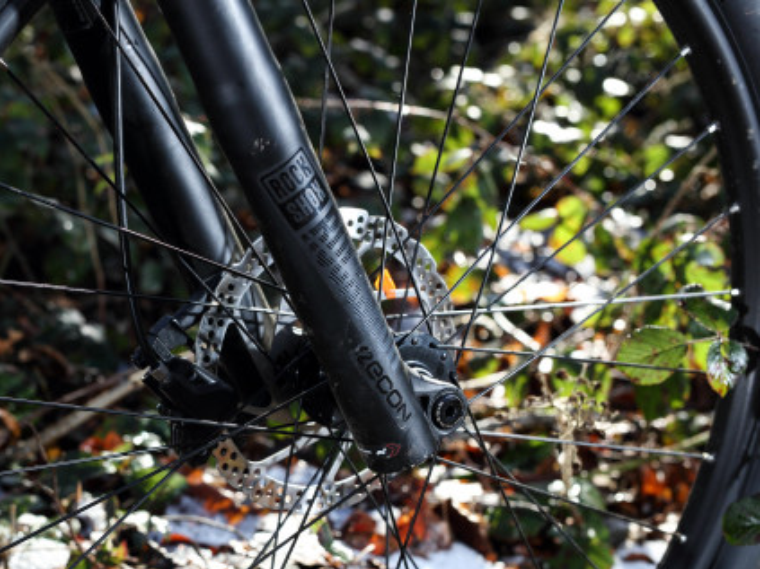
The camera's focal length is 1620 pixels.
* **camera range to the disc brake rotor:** 92.8 centimetres
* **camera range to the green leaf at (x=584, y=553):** 105.3 centimetres
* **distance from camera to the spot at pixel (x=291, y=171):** 82.6 centimetres
